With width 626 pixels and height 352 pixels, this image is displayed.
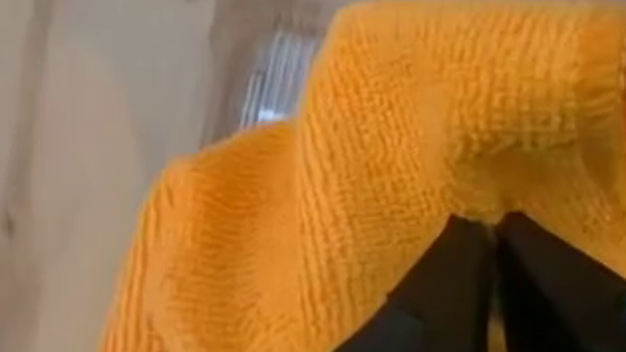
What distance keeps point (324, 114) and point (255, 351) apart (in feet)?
0.130

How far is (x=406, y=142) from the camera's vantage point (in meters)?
0.100

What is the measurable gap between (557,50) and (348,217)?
0.134ft

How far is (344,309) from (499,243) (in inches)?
1.00

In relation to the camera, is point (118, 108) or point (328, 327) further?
point (118, 108)

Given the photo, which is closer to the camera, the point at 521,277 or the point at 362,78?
the point at 521,277

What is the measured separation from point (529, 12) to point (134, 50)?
121mm

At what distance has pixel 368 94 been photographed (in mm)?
105

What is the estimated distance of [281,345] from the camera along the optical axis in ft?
0.341

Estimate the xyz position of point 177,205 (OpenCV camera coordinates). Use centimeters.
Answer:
(-2.4, 0.5, 12.3)

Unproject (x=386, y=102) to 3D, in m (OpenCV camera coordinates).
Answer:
(0.012, -0.012, 0.103)

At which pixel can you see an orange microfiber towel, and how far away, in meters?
[462,150], 0.095 meters

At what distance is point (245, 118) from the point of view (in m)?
0.183

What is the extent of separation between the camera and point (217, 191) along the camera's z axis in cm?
12.2

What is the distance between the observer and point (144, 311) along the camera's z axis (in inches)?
4.71

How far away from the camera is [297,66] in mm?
182

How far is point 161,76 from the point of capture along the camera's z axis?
0.185 meters

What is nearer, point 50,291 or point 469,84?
point 469,84
